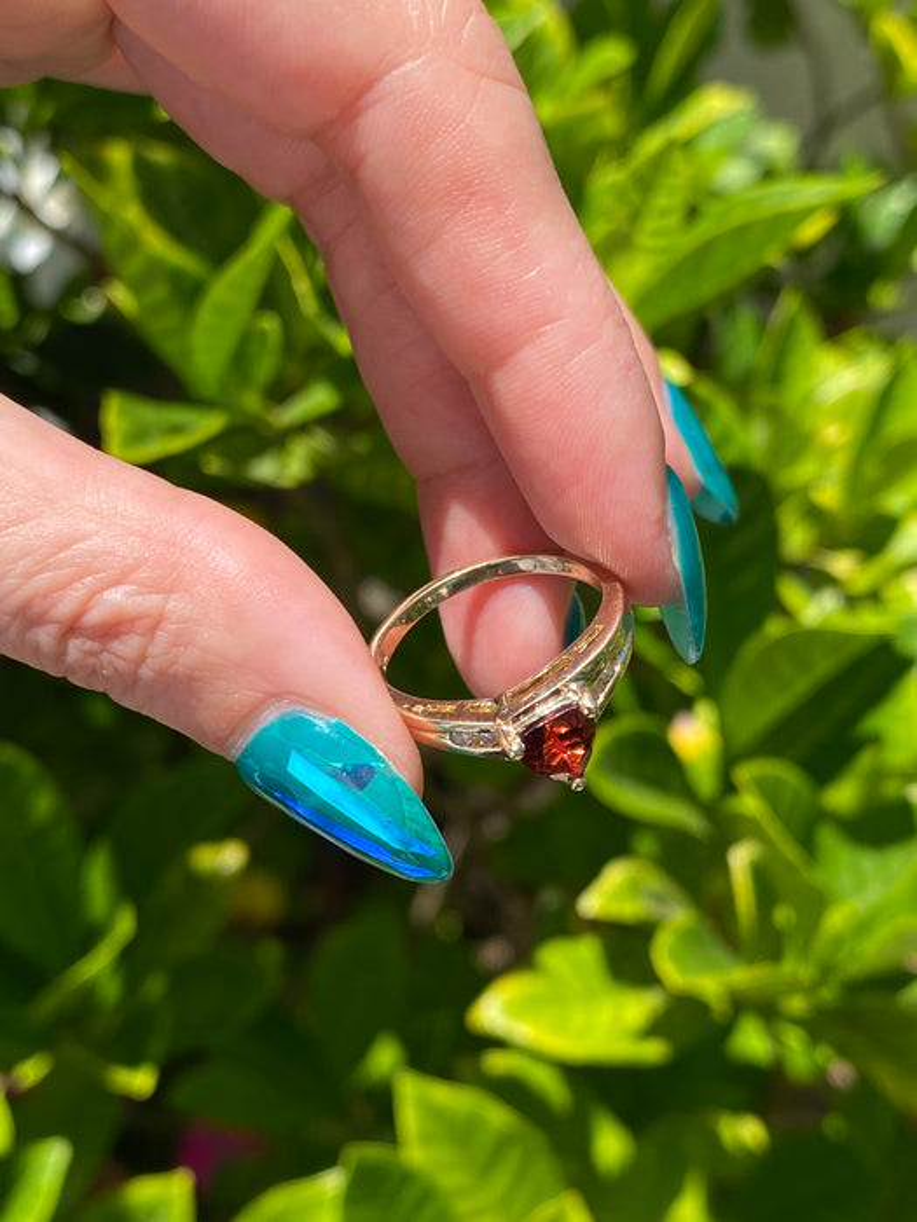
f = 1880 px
Jaw opening for the gold ring in cm?
Answer:
2.0
